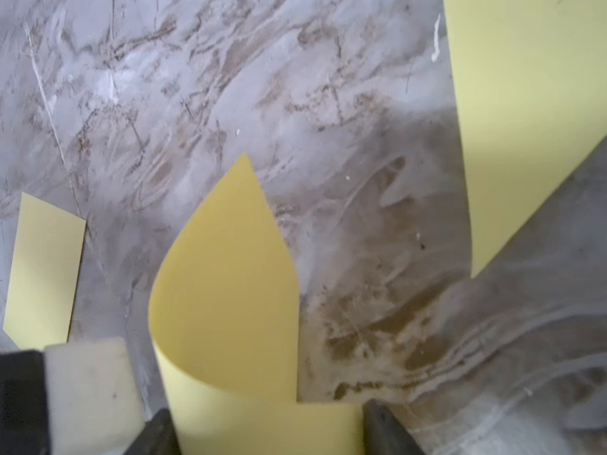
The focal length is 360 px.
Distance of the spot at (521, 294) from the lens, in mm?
136 mm.
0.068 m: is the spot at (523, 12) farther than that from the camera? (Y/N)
Y.
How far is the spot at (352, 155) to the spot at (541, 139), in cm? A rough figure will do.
7 cm.
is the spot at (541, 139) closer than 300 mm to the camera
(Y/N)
Y.
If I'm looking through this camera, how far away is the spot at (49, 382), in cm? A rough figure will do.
8 cm.
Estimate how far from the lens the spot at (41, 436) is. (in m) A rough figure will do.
0.07 m.
